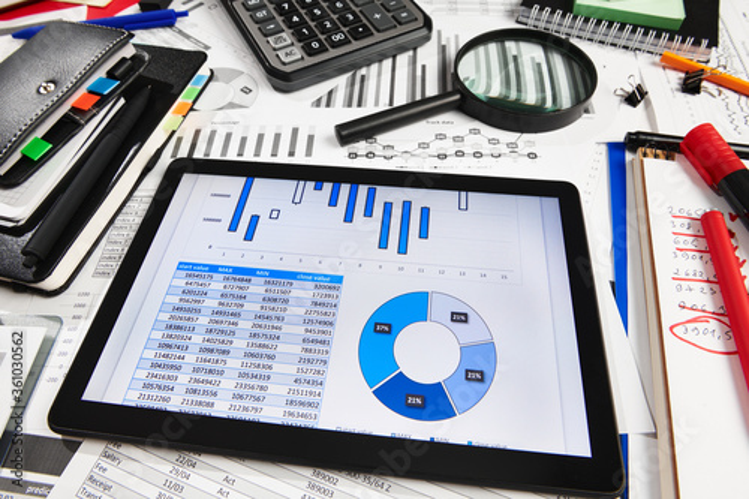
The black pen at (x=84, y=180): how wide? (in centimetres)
1.1 centimetres

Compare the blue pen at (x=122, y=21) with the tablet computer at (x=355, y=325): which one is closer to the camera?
the tablet computer

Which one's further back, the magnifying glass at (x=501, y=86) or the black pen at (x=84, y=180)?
the magnifying glass

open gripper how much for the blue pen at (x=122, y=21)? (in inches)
0.4 inches

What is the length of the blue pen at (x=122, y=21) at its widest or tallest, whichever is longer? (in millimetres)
124 millimetres

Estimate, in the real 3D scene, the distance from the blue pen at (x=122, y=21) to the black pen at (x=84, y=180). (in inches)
6.7 inches

